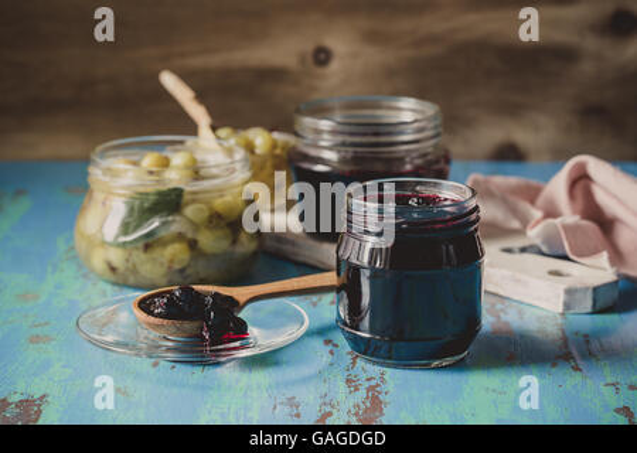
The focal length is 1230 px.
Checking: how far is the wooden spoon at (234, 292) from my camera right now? 29.4 in
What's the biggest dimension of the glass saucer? 5.2 in
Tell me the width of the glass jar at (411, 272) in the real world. 3.1 in
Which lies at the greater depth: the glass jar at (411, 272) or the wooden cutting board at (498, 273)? the wooden cutting board
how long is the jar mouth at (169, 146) 4.1 in
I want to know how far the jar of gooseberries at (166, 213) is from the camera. 30.9 in
